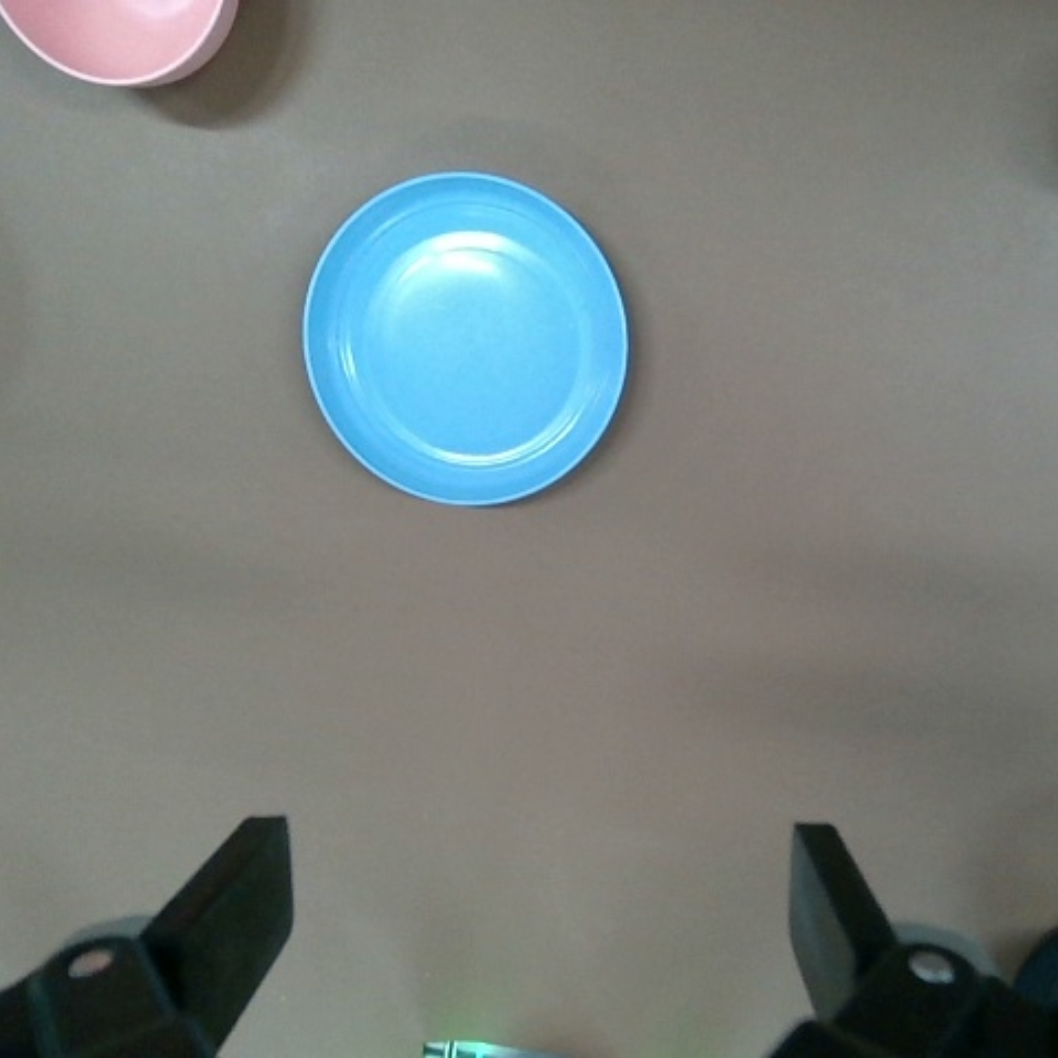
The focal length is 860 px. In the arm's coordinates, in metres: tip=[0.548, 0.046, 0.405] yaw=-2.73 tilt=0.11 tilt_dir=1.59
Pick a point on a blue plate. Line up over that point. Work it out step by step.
Blue plate: at (463, 309)
Spot straight below the gripper: (606, 493)
Error right in the picture ≈ -0.086 m
Error up in the picture ≈ 0.117 m
Picture right, in the arm's axes = (cos(yaw), sin(yaw)) = (cos(-2.73), sin(-2.73)) = (-0.916, -0.400)
Picture up, in the arm's axes = (-sin(yaw), cos(yaw)) = (0.400, -0.916)
Move = error right × picture right + error up × picture up = -0.086 × (-0.916, -0.400) + 0.117 × (0.400, -0.916) = (0.126, -0.073) m
Target = tip + move = (0.548, 0.046) + (0.126, -0.073) = (0.674, -0.027) m
Length of the move = √(0.126² + (-0.073)²) = 0.146 m
Already lined up (within 0.02 m)? 0.146 ≥ 0.02, so no
